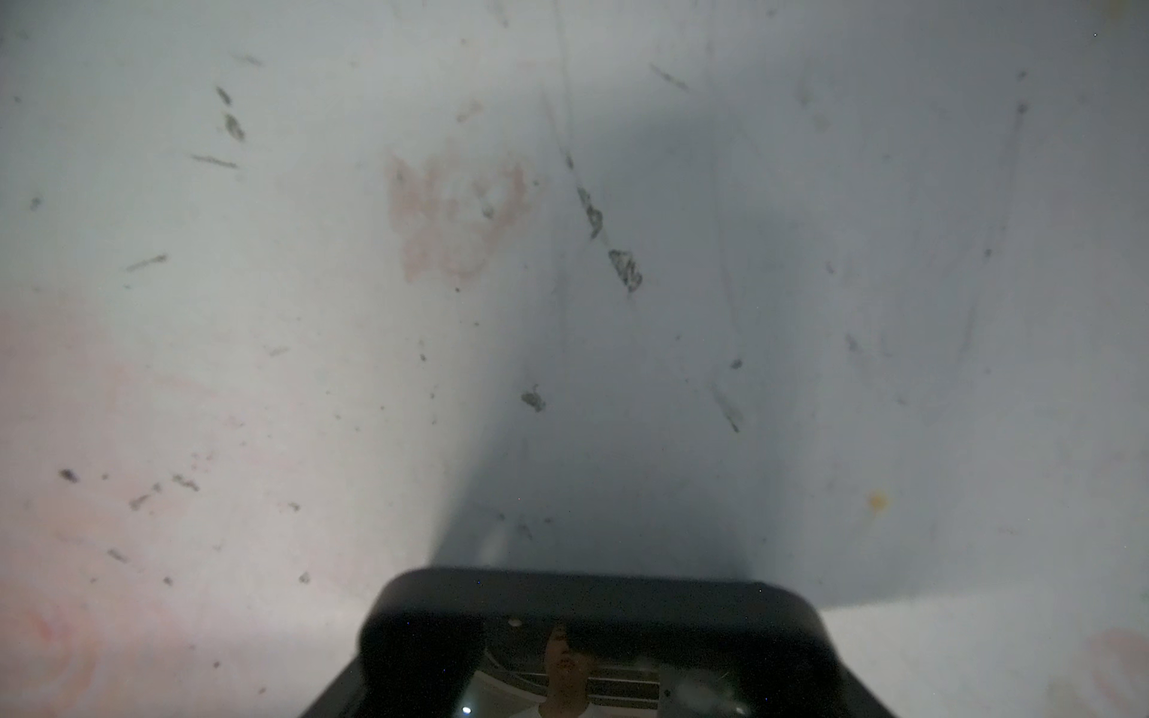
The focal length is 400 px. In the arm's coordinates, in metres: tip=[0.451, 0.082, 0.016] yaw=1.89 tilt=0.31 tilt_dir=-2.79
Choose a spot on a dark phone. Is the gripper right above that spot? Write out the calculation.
Dark phone: pixel (452, 649)
Going straight down, the gripper lands at: (582, 598)
Offset right in the image ≈ -0.028 m
Offset up in the image ≈ -0.004 m
Image right, in the arm's axes = (cos(yaw), sin(yaw)) = (cos(1.89), sin(1.89)) = (-0.314, 0.949)
Image up, in the arm's axes = (-sin(yaw), cos(yaw)) = (-0.949, -0.314)
Move = offset right * image right + offset up * image up = -0.028 * (-0.314, 0.949) + (-0.004) * (-0.949, -0.314) = (0.013, -0.025) m
Goal = tip + move = (0.451, 0.082) + (0.013, -0.025) = (0.464, 0.057) m
Distance to move = sqrt(0.013^2 + (-0.025)^2) = 0.028 m
Lined up (within 0.02 m)? 0.028 >= 0.02, so no
